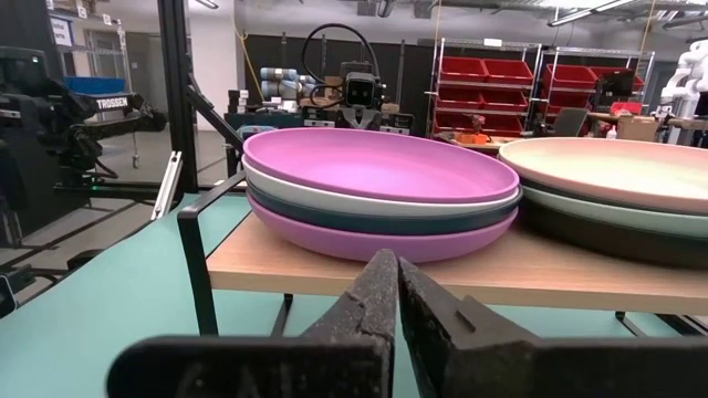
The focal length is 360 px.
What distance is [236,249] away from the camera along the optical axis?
21.6cm

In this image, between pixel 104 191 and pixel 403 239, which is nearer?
pixel 403 239

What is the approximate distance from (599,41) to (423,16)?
1743mm

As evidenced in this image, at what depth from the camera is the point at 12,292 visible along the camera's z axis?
37.1cm

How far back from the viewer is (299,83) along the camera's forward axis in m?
2.55

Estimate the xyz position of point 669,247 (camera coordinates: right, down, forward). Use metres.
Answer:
(0.179, 0.026, 0.201)

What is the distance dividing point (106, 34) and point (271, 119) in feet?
6.76

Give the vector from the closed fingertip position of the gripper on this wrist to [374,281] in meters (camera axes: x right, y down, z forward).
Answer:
(-0.006, 0.000, -0.027)

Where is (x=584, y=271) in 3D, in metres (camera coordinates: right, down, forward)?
(0.135, 0.042, 0.208)

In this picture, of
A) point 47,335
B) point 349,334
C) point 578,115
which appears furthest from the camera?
point 578,115

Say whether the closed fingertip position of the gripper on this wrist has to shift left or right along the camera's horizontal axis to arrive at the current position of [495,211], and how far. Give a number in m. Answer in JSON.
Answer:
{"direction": "right", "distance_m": 0.066}

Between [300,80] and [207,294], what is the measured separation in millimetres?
2571

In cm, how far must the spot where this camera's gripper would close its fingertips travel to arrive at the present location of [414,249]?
7.7

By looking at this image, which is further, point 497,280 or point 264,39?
point 264,39

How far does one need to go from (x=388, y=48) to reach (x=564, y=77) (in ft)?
5.75

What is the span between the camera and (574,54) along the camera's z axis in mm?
3462

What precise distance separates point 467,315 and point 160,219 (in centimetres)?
68.8

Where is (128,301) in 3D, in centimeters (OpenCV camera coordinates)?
(-25.8, 11.5, 40.5)

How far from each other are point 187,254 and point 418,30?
406.2 cm

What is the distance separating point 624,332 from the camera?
401 millimetres

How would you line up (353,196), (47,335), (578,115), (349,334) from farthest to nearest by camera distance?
(578,115)
(47,335)
(353,196)
(349,334)

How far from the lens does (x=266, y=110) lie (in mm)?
2571

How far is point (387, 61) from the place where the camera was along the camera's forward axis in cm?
373.6

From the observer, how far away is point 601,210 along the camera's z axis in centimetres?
20.9

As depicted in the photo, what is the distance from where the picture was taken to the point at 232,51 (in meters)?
4.15

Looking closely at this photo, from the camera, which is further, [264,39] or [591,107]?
[264,39]

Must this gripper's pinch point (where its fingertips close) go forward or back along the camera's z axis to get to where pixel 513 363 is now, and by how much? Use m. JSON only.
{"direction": "back", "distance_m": 0.068}
